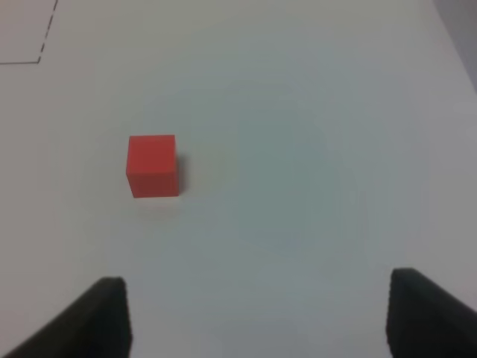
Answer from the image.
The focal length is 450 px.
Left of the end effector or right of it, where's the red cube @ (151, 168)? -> Left.
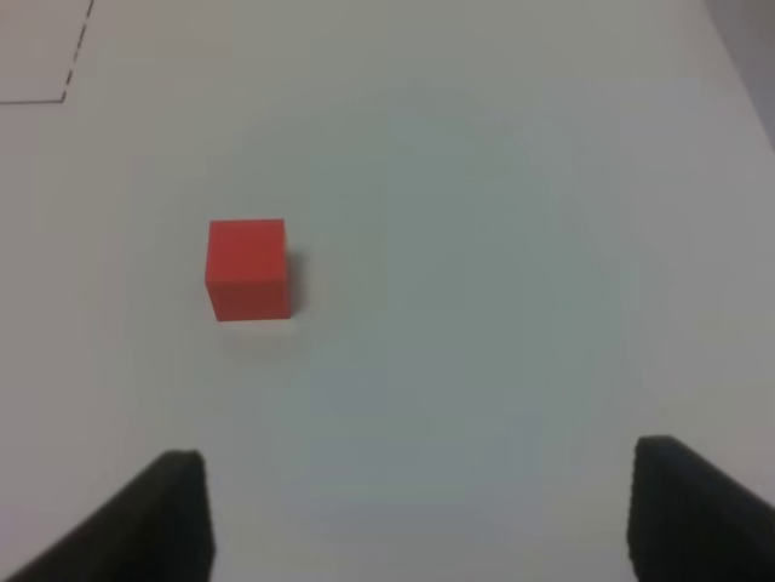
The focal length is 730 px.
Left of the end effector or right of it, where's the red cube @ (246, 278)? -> Left.
